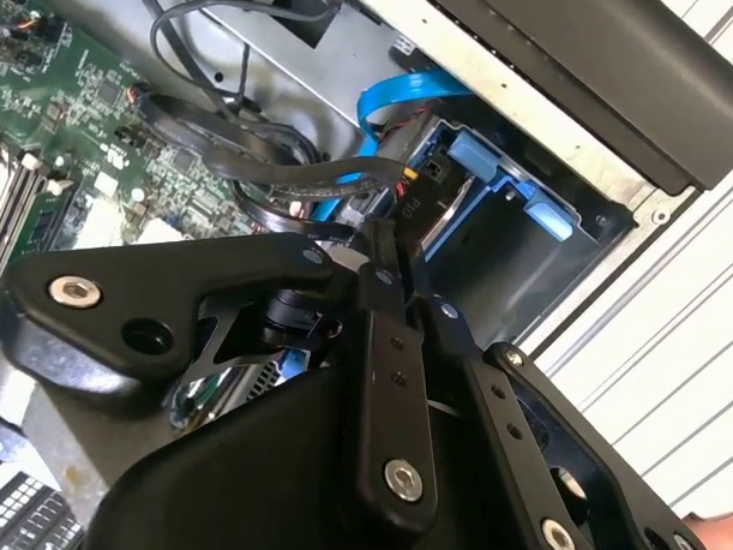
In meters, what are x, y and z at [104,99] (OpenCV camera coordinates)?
(-0.164, -0.110, 0.296)

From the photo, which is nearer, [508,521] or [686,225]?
[508,521]

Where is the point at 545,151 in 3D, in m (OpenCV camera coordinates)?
(0.056, -0.038, 0.147)

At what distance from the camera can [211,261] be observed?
0.09m

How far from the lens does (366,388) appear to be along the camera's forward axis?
7.9 cm

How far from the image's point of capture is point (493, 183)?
181 mm

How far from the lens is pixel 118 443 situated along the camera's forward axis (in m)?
0.07

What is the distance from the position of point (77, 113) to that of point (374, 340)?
302 millimetres

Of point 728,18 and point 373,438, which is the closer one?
point 373,438

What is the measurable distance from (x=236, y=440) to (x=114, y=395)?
1.9 cm

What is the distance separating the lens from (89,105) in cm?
29.8

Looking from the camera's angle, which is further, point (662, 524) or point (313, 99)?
point (313, 99)

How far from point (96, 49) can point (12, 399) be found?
0.29 m

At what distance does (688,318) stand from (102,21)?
1.398 feet

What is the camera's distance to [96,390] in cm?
6.8

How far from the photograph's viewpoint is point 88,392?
6.9cm

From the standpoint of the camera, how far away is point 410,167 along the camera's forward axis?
15.8 cm

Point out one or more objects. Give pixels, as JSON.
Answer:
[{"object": "blue flat cable", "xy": [403, 95]}]
